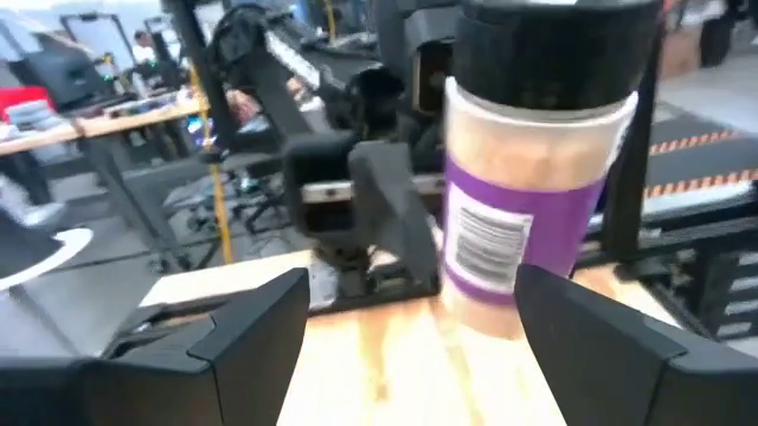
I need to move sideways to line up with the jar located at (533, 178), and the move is 2.8 centimeters right.
